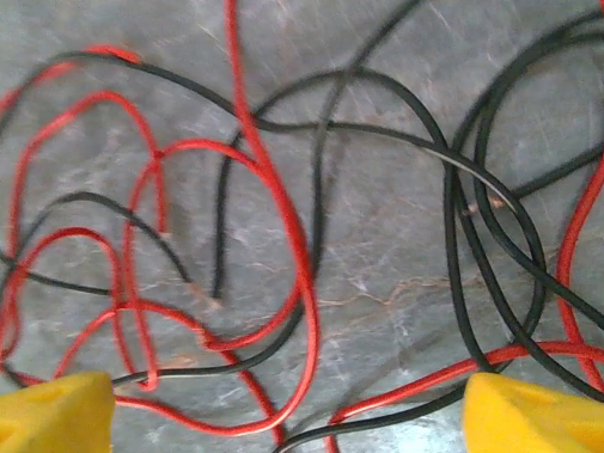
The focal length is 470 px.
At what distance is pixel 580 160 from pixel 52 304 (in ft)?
0.703

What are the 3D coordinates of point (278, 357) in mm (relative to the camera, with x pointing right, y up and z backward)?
(-9, -48, -170)

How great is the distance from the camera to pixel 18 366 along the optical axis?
0.724 ft

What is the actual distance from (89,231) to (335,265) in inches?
3.87

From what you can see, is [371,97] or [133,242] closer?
[371,97]

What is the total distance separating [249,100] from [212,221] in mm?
47

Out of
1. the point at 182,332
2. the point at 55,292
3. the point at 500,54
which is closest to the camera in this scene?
the point at 500,54

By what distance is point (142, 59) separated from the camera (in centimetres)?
18.3

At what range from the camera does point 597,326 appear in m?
0.133

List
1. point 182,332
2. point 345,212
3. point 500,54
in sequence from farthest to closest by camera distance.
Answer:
1. point 182,332
2. point 345,212
3. point 500,54

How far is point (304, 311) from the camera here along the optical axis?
16.4 cm

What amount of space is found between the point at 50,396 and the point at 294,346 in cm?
9.9

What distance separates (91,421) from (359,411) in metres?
0.092

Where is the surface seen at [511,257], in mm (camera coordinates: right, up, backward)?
(62, -9, -140)

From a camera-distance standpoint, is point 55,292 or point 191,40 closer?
point 191,40

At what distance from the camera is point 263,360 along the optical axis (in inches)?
6.50

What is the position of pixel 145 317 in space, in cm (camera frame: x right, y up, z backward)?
(-6.4, -3.7, -19.0)

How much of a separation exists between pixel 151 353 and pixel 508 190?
0.135 meters

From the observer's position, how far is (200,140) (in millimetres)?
172

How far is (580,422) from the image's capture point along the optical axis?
0.238 ft

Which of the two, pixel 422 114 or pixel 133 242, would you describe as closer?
pixel 422 114

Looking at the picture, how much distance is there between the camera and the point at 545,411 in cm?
7.5

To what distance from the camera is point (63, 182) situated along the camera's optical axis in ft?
0.663
